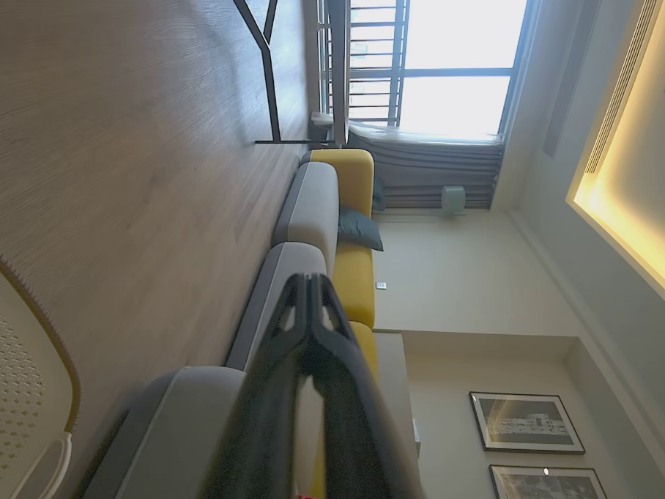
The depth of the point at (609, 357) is 2260 millimeters.
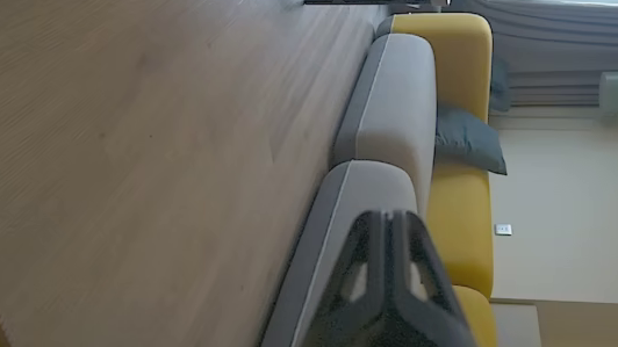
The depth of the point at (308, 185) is 1853 millimeters.
